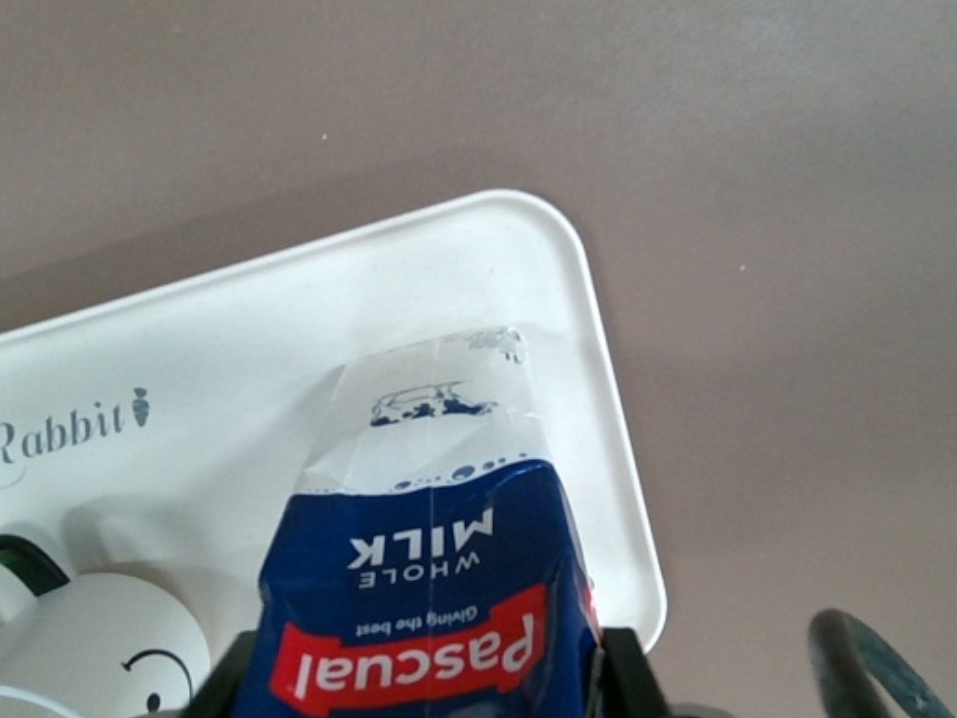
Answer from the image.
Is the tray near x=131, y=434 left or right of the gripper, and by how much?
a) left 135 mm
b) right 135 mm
a
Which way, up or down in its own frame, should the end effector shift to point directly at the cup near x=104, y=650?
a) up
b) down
b
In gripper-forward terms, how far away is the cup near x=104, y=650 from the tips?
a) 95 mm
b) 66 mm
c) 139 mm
a
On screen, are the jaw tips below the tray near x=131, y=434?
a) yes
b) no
a
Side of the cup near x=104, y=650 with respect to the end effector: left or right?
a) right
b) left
b
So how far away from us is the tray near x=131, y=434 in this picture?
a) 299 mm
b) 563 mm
a
